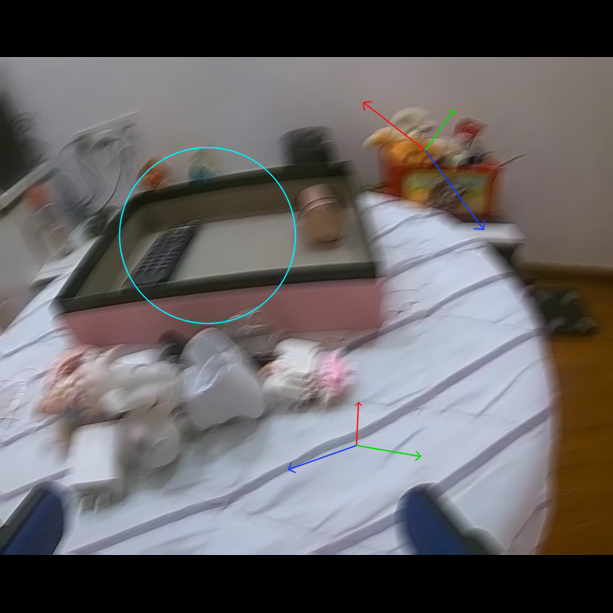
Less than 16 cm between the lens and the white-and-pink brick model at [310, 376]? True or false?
False
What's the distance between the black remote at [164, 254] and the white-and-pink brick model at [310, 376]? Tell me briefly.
That's roughly 24.7 cm.
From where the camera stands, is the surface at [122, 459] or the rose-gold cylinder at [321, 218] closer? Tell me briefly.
It's the surface at [122, 459].
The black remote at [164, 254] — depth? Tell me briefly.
The depth is 41.4 cm.
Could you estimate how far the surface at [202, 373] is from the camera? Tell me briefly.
Around 25.5 cm.
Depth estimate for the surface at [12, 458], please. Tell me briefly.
23.7 cm.
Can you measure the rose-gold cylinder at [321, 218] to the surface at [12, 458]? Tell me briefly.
roughly 36.2 cm
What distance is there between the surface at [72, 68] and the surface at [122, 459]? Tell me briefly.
About 134.4 cm apart.
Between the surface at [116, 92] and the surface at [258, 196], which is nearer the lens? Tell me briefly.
The nearer one is the surface at [258, 196].
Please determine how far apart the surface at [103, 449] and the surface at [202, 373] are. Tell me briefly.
Somewhere around 8.4 cm.
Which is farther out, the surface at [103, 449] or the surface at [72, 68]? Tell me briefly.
The surface at [72, 68], it's more distant.
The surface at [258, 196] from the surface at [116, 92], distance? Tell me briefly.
approx 98.3 cm
